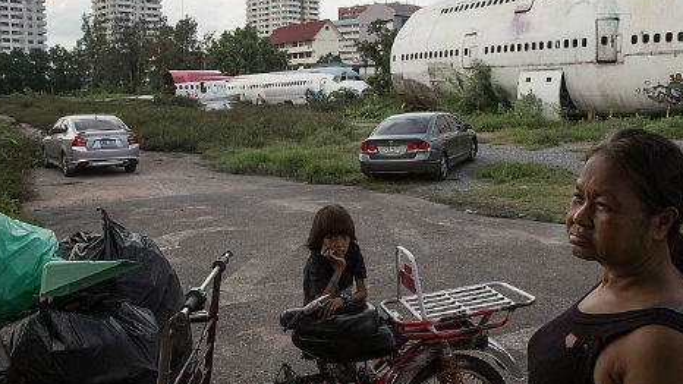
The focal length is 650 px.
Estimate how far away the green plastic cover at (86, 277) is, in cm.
248.6
